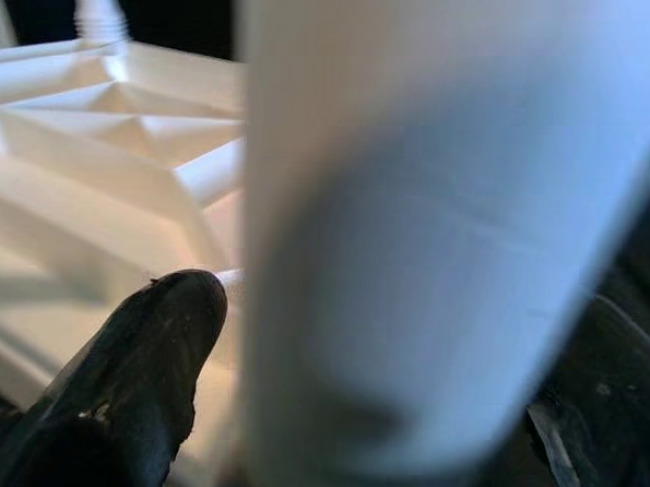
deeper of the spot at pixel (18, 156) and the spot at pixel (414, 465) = spot at pixel (18, 156)
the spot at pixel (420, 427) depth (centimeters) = 6.1
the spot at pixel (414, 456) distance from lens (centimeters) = 6.2
